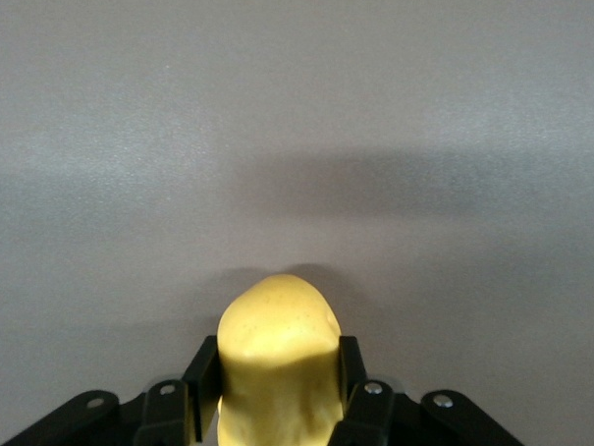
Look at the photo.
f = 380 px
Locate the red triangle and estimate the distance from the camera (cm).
This image doesn't seem to have a red triangle in it.
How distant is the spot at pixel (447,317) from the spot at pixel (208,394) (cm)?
11.5 cm
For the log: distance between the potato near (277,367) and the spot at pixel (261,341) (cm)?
1.1 cm
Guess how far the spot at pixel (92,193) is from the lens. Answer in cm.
17.3 cm
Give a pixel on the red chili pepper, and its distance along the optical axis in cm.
I can't spot any red chili pepper.
